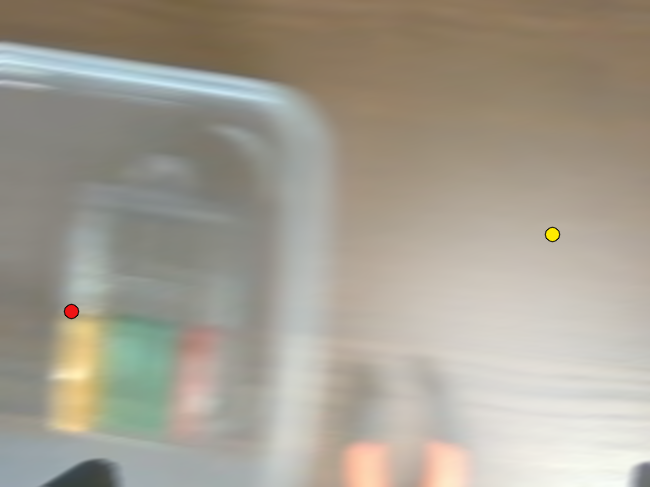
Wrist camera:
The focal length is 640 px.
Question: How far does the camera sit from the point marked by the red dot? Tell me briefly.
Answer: Approximately 0.303 m.

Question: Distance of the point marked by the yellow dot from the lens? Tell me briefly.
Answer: I'd say 0.281 m.

